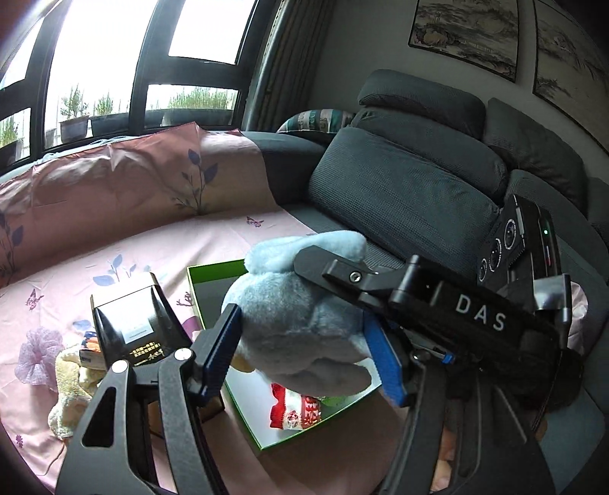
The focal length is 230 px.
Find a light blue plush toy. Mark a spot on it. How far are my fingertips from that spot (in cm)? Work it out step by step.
Where the fingertips would meet: at (304, 310), depth ≈ 13.1 cm
Light blue plush toy: at (301, 316), depth ≈ 11.5 cm
Ahead = object depth - fingertip depth = 11.5 - 13.1 = -1.6 cm
Right of the fingertips ≈ -0.2 cm
Down from the fingertips ≈ -0.1 cm
Total distance = √(ahead² + right² + down²) = √((-1.6)² + (-0.2)² + (-0.1)²) = 1.6 cm
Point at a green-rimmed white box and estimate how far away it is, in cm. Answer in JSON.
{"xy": [212, 272], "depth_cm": 34.0}
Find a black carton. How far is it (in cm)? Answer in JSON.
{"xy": [133, 323], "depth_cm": 16.3}
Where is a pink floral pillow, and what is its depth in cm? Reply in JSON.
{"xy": [114, 178], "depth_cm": 39.6}
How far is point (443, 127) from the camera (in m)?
0.69
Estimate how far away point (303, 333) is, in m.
0.11
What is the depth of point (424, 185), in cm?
65.1
